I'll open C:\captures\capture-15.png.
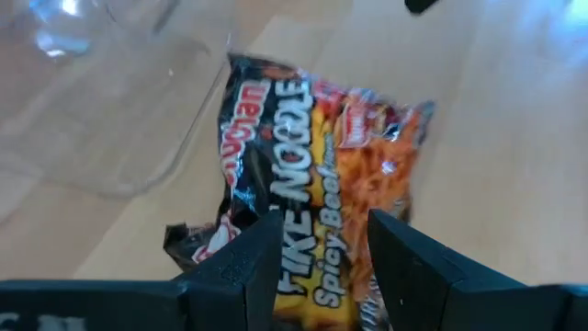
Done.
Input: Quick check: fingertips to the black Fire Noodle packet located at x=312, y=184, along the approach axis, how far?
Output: 0.017 meters.
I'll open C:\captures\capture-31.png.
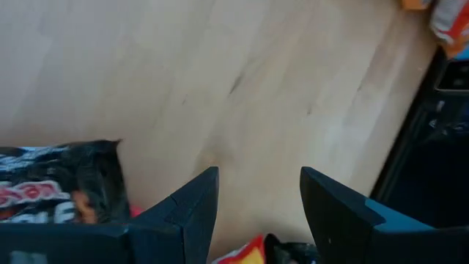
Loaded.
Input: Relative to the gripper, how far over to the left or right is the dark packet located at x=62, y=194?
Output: Left 0.110 meters.
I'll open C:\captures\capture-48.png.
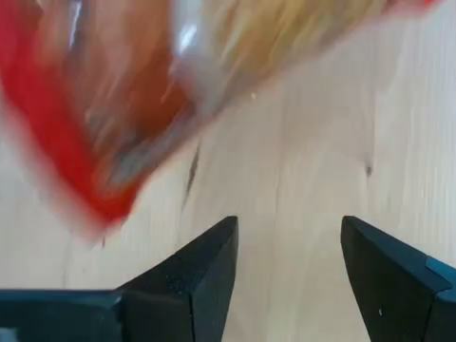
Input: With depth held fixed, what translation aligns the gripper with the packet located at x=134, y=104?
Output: Left 0.076 meters and up 0.035 meters.
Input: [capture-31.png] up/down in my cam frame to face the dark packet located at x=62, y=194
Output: Down.
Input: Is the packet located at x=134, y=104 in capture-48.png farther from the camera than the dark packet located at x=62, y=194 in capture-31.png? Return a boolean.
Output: True
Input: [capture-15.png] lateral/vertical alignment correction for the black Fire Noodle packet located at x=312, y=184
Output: Left 0.003 meters and up 0.007 meters.
